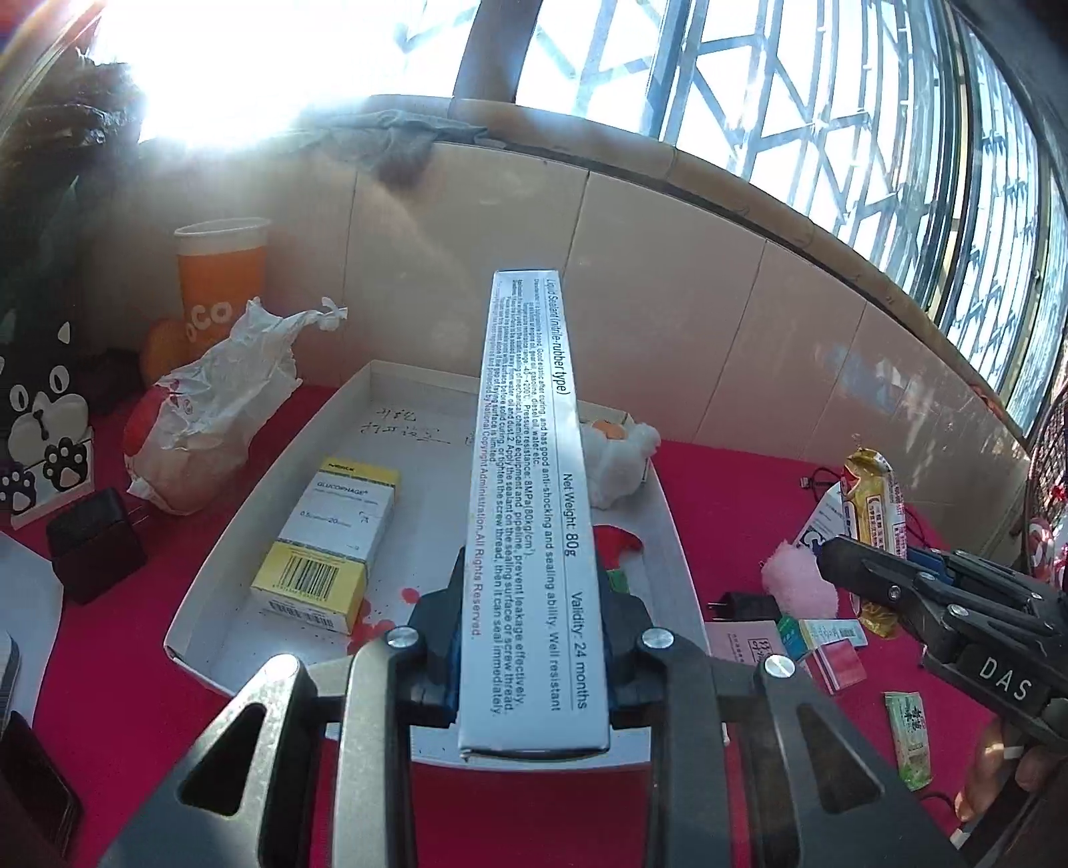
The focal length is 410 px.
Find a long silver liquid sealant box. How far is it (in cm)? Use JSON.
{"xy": [532, 652], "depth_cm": 7.4}
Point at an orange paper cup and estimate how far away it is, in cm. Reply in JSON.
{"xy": [220, 254], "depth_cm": 21.2}
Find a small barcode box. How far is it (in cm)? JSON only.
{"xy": [313, 573], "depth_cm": 18.4}
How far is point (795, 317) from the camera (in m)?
0.380
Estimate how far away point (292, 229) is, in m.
0.286
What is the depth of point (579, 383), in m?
0.405
